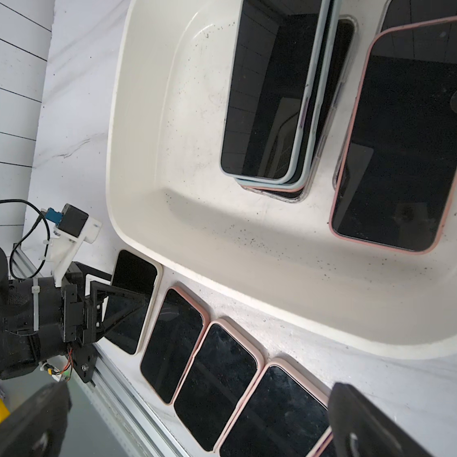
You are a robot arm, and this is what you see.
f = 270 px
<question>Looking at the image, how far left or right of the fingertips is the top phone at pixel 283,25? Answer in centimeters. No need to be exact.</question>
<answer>7 cm to the right</answer>
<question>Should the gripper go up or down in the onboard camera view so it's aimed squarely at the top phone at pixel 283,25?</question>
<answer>up</answer>
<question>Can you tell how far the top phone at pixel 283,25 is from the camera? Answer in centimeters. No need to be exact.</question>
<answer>about 22 cm</answer>
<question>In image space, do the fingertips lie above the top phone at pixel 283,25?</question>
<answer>no</answer>
